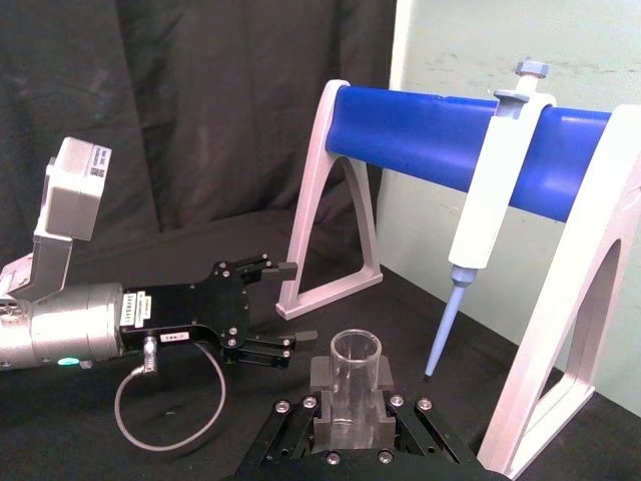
> Which is further into the scene, point (250, 385) or point (537, 387)?
Point (250, 385).
> Tell me the distance from the camera to point (170, 224). Give it in cm.
72.9 cm.
> Is point (491, 310) farther from the camera than point (62, 249)?
Yes.
